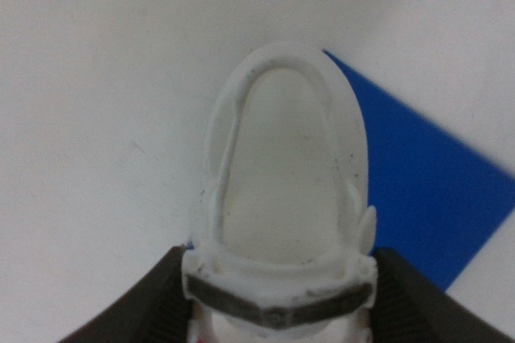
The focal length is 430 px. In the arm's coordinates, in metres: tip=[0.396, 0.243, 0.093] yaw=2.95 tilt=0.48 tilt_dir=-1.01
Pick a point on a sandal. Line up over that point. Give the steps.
Sandal: at (277, 206)
Where the gripper would land: (277, 285)
Gap right in the picture ≈ -0.010 m
Gap up in the picture ≈ 0.018 m
Picture right, in the arm's axes = (cos(yaw), sin(yaw)) = (cos(2.95), sin(2.95)) = (-0.982, 0.190)
Picture up, in the arm's axes = (-sin(yaw), cos(yaw)) = (-0.190, -0.982)
Move = gap right * picture right + gap up * picture up = -0.010 * (-0.982, 0.190) + 0.018 * (-0.190, -0.982) = (0.006, -0.020) m
Goal = tip + move = (0.396, 0.243) + (0.006, -0.020) = (0.402, 0.223) m
Distance to move = sqrt(0.006^2 + (-0.020)^2) = 0.021 m
Lined up already (within 0.02 m)? 0.021 >= 0.02, so no
